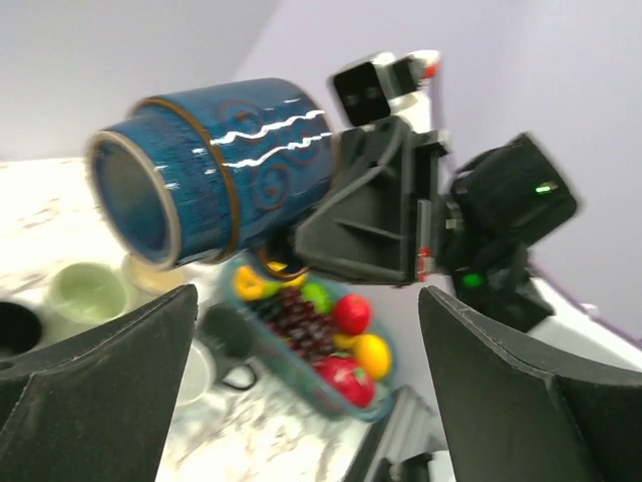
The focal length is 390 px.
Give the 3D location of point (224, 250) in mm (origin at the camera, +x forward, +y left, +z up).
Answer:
(137, 35, -2)

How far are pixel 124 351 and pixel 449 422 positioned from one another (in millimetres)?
92

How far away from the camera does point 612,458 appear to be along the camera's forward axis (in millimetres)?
55

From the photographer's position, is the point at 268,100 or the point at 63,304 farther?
the point at 63,304

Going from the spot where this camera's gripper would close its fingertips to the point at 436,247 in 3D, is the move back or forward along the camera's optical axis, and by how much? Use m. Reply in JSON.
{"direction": "forward", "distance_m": 0.086}

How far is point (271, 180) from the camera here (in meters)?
0.142

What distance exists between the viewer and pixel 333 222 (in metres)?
0.196

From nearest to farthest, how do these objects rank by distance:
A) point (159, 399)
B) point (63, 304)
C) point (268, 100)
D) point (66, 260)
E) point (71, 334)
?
point (159, 399) < point (268, 100) < point (71, 334) < point (63, 304) < point (66, 260)

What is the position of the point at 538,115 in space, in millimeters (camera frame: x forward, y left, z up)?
(622, -343, 207)

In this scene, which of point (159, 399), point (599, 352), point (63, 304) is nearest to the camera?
point (159, 399)

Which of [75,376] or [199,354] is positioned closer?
[75,376]

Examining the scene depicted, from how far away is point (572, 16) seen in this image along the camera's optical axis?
57.0 centimetres

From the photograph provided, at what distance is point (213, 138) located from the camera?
0.417 ft

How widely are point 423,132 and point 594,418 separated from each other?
238 millimetres

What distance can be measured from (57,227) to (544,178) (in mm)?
627

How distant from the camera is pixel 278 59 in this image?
0.795 meters

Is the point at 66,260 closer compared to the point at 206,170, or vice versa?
the point at 206,170

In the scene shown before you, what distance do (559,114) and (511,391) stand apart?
669 millimetres

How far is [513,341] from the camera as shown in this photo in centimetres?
9.0

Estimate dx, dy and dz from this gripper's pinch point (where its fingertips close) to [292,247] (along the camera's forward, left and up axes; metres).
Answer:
(0.025, 0.007, 0.018)

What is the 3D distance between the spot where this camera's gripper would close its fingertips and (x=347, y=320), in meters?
0.604

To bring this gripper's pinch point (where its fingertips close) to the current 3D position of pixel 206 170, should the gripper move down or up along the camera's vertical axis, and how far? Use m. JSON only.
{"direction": "up", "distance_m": 0.043}

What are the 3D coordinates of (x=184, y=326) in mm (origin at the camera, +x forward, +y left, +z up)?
(137, 49, -28)

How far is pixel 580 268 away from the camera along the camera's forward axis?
2.144ft

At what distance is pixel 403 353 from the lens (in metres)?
0.856

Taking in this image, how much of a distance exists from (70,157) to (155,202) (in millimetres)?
697

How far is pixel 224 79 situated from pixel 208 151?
79.3 cm
